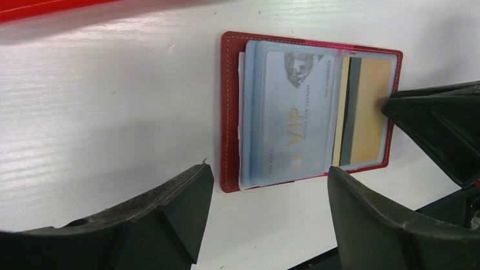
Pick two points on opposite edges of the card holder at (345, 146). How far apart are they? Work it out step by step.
Actual span ~ 9.8 cm
Edge pixels: (310, 176), (311, 41)
Span in pixels = sqrt((311 - 310)**2 + (176 - 41)**2) = 135 px
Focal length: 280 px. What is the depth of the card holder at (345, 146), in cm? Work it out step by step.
Depth = focal length * actual span / span in pixels = 280 * 9.8 / 135 = 20.3 cm
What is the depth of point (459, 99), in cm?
18.6
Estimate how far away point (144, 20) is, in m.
0.144
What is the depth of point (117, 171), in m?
0.157
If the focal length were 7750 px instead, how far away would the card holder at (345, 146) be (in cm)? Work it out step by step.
Depth = focal length * actual span / span in pixels = 7750 * 9.8 / 135 = 562.6 cm
